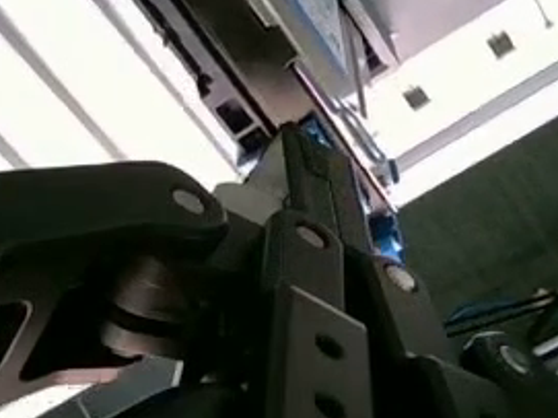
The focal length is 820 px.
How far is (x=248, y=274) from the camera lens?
112 millimetres

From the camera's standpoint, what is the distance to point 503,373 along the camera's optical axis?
0.11 meters

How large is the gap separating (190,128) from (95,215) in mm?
253

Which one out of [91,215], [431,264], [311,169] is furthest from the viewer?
[431,264]

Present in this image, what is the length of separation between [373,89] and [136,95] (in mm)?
98

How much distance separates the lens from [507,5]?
1.058 ft

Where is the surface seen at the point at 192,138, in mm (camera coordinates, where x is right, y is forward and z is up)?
(-37, 351, 30)

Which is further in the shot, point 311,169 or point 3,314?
point 311,169

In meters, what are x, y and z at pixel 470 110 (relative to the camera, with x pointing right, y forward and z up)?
(0.080, 0.345, 0.041)

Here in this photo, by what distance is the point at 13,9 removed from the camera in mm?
322

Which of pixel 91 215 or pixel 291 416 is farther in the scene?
pixel 91 215

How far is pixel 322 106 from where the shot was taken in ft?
0.59

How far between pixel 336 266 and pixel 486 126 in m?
0.25

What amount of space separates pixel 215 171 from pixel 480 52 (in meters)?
0.12

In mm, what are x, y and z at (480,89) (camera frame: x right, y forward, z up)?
(83, 340, 49)

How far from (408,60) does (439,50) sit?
1.3cm

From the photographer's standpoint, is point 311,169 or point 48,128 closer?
point 311,169

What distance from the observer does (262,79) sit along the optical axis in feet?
0.58

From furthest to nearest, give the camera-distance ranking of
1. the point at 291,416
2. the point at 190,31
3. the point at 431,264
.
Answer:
1. the point at 431,264
2. the point at 190,31
3. the point at 291,416

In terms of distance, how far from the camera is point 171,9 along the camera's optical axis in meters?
0.17

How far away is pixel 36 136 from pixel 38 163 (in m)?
0.01

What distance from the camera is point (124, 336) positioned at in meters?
0.11

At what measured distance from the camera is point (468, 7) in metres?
0.31
